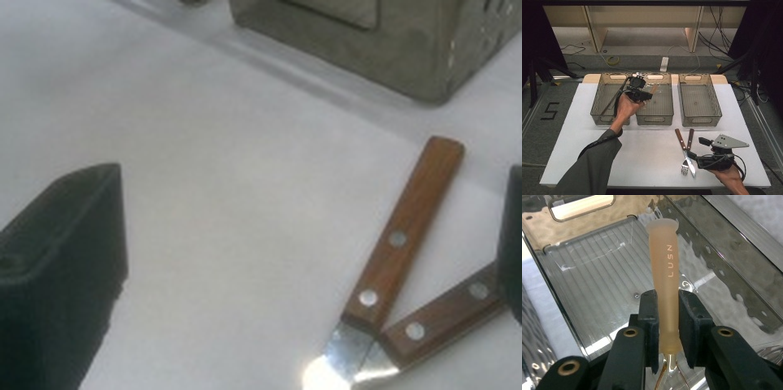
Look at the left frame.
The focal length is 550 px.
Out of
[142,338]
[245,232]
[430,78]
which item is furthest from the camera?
[430,78]

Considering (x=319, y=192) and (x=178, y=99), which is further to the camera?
(x=178, y=99)

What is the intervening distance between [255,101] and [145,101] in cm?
6.3

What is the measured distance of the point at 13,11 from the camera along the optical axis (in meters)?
0.395

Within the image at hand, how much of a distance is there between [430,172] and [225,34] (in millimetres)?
169

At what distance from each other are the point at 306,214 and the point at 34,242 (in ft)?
0.556

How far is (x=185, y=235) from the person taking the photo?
0.233 m

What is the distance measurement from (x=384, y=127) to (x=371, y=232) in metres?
0.063

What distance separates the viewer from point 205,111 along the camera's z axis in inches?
11.30

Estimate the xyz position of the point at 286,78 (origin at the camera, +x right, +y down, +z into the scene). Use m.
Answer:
(0.014, -0.063, 0.296)

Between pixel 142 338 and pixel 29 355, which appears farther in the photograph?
pixel 142 338

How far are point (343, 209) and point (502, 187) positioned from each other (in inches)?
2.60

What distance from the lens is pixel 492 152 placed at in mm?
240

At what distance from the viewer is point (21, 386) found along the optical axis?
66mm

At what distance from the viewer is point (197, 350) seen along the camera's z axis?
0.650 ft

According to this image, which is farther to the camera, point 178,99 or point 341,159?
point 178,99

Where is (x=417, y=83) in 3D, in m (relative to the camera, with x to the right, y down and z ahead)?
(0.075, -0.053, 0.258)

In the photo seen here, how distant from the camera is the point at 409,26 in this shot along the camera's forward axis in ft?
0.780

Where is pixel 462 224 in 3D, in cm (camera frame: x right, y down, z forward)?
(8.0, 1.2, 21.7)

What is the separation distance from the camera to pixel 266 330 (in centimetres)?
19.9

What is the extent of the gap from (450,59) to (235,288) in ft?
0.461

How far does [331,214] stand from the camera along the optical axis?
0.754ft

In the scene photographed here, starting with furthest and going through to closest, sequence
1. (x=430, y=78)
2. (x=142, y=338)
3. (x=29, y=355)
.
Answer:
1. (x=430, y=78)
2. (x=142, y=338)
3. (x=29, y=355)
